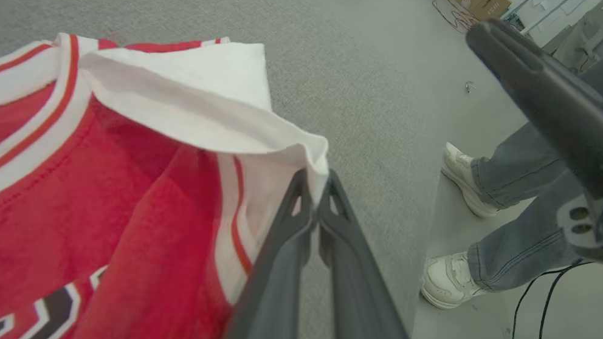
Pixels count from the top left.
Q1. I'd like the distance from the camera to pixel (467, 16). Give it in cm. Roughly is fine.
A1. About 244 cm.

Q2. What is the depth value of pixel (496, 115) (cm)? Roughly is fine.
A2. About 150 cm.

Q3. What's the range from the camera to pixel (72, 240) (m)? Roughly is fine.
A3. About 0.11 m.

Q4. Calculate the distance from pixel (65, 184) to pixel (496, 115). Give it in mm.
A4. About 1786 mm.

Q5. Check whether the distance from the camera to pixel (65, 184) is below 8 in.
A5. Yes.

